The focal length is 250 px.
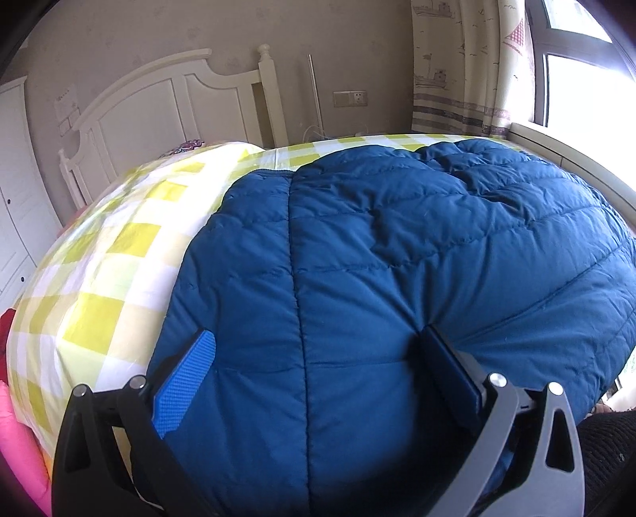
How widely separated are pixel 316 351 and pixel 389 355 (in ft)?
0.113

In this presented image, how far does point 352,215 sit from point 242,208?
0.088 meters

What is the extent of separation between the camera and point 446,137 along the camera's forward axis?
0.491m

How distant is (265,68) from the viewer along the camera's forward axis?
0.834 metres

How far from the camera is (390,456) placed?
0.238 feet

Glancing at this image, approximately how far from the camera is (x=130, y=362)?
0.137 m

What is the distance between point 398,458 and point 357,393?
0.036 meters

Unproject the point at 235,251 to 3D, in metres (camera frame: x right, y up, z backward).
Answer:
(-0.052, 0.007, -0.153)

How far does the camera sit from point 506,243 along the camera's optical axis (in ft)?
0.406

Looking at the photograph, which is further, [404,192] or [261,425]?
[404,192]

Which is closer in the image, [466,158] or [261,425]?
[261,425]

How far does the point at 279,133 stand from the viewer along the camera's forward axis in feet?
3.472

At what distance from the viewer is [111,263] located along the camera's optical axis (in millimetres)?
186

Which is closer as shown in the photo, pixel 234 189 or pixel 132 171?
pixel 234 189

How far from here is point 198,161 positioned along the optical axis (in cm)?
39.0

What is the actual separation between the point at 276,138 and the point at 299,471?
4.001ft

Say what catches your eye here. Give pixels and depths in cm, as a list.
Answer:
- yellow-checked bed sheet (119, 255): 19.6 cm

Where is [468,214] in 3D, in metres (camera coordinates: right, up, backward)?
(0.102, 0.032, -0.140)
